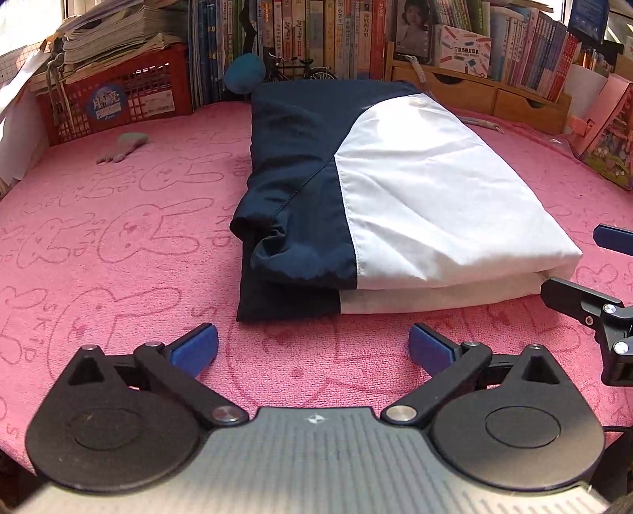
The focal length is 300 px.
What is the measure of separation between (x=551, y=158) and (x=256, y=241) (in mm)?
552

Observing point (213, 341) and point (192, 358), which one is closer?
point (192, 358)

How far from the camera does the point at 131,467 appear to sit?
0.038m

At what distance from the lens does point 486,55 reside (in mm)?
416

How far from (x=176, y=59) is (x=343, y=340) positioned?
51.7 cm

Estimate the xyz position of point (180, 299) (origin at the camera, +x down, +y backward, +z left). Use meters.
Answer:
(0.027, -0.170, 0.084)

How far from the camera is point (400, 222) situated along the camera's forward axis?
165mm

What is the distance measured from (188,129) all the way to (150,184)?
169mm

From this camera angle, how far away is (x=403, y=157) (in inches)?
7.93

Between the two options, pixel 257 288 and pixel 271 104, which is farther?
pixel 271 104

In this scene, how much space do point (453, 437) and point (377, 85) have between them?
32.8cm

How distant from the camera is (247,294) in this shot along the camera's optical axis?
15.7 centimetres

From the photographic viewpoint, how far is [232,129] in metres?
0.383

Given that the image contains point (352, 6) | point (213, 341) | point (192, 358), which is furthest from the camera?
point (352, 6)

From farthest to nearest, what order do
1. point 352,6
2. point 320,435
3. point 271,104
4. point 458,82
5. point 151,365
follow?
point 458,82
point 352,6
point 271,104
point 151,365
point 320,435

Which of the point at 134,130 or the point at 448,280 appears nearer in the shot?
the point at 448,280

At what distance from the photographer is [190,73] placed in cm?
41.7

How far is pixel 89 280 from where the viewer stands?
0.574 ft

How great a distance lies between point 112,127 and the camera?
0.445 metres

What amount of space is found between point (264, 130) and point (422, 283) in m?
0.182

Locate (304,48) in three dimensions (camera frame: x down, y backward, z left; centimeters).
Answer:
(-38.8, -45.4, 2.1)

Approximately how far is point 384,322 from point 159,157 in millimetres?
331

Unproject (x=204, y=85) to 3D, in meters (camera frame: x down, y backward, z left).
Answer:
(-0.308, -0.445, 0.201)
